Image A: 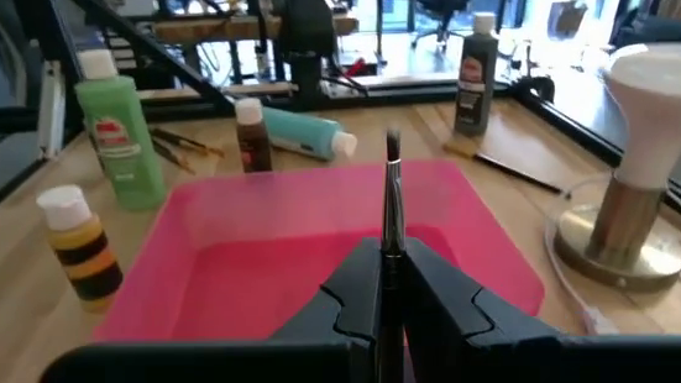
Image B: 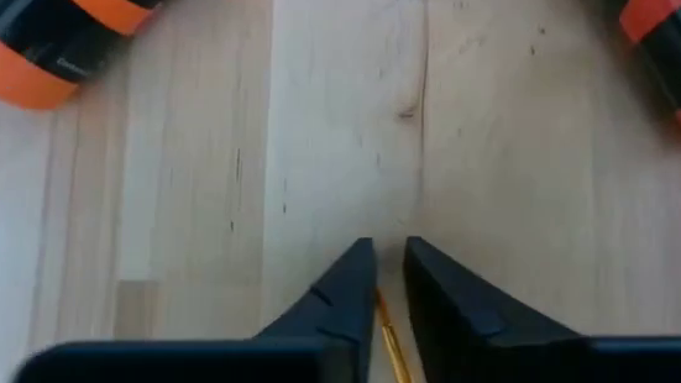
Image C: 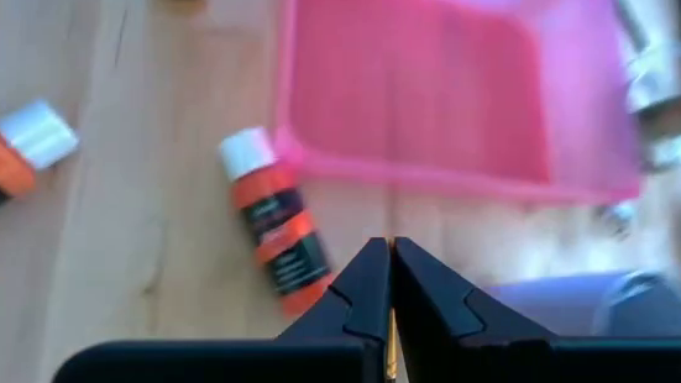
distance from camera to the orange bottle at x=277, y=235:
0.21 metres.
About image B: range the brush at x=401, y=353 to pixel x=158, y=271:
0.07 metres.
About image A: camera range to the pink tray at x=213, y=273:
0.35 metres.
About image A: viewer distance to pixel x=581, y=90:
3.23 metres.
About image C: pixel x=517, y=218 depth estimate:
0.31 metres.
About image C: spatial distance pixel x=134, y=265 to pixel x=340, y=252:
0.11 metres.
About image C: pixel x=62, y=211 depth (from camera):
0.20 metres.
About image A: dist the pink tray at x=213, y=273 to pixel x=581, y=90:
3.69 metres.
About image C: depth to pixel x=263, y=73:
0.25 metres.
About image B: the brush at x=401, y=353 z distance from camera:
0.10 metres.
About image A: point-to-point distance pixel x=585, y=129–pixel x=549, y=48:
4.27 metres.
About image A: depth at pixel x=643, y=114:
0.26 metres.
